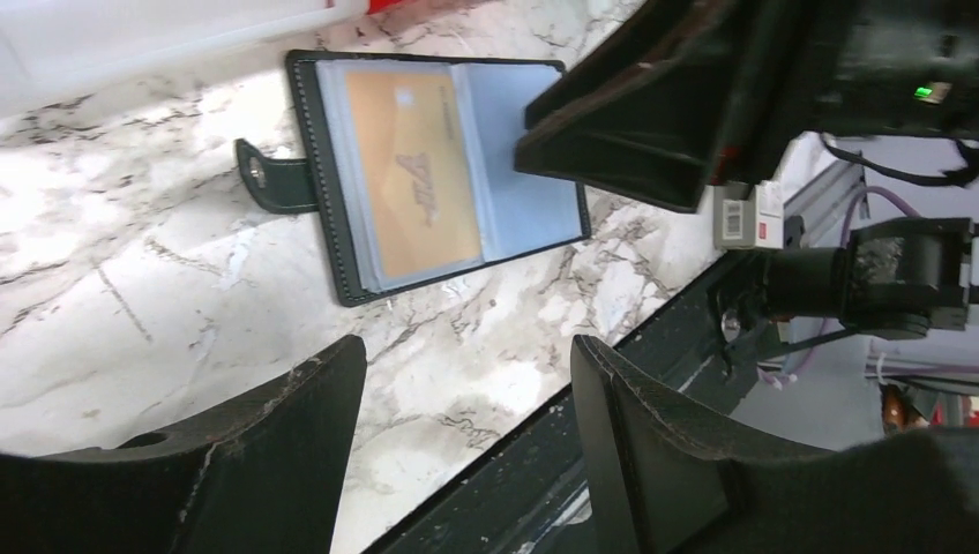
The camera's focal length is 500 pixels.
distance left right from fingers to the gold card at (402, 103)? Roughly is fine.
34 mm left, roughly.
Advance the TCP 53 mm along its approach direction: would it remain short of the card holder at (416, 191)? Yes or no?
Yes.
is the card holder at (416, 191) more right than the gripper fingers
Yes or no?
No.
How far forward is the gold card at (402, 103), measured from the fingertips along where the gripper points? Roughly is fine.
About 127 mm.
